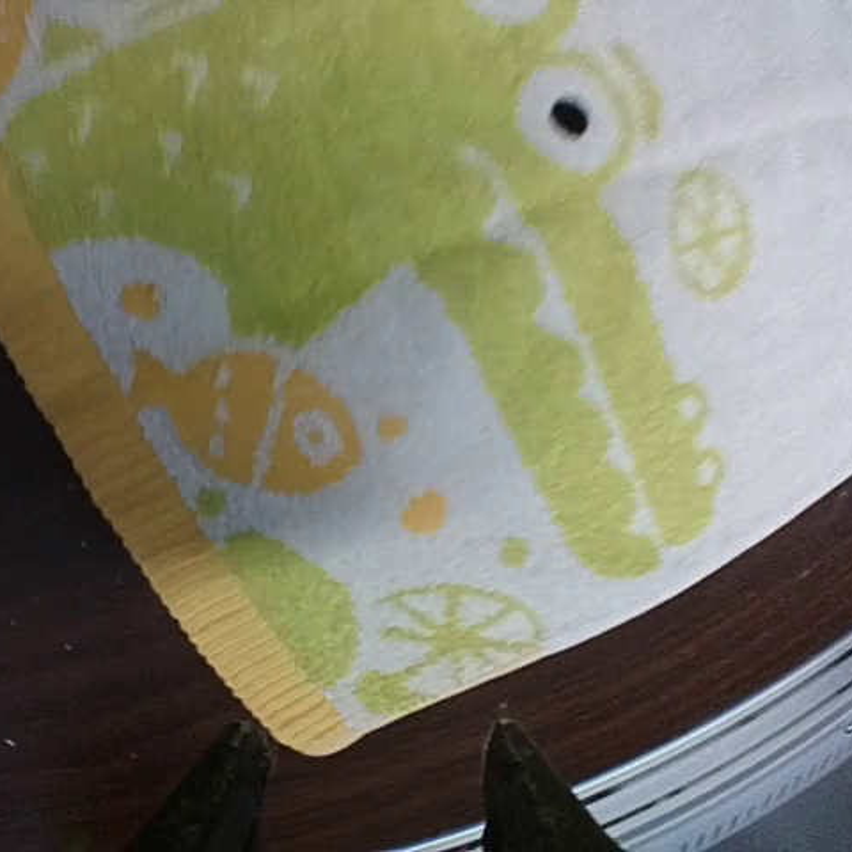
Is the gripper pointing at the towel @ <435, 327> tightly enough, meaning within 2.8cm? no
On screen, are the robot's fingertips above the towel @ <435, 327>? no
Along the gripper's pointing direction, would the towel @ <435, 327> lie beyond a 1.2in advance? yes
